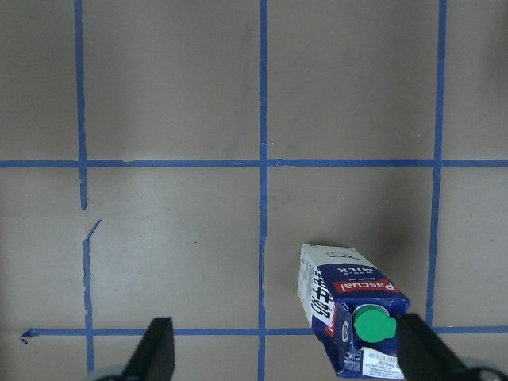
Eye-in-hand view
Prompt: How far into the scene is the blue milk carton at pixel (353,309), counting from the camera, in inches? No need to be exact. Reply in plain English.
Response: The range from the camera to the blue milk carton at pixel (353,309) is 13 in.

